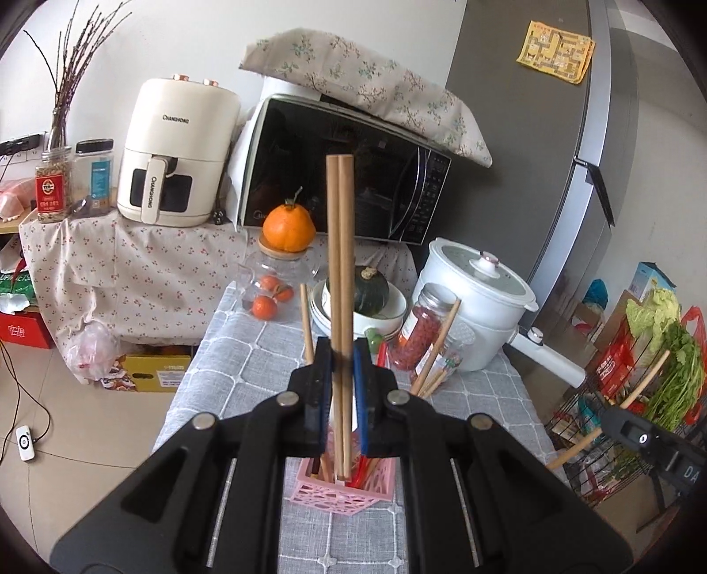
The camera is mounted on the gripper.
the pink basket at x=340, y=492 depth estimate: 6.5 inches
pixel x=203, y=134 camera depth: 15.8 inches
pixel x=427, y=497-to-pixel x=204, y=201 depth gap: 17.5 inches
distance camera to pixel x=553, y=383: 38.8 inches
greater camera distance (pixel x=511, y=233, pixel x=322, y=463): pixel x=511, y=233
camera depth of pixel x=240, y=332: 15.7 inches
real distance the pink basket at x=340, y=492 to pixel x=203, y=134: 21.9 inches
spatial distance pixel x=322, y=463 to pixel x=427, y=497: 7.4 inches
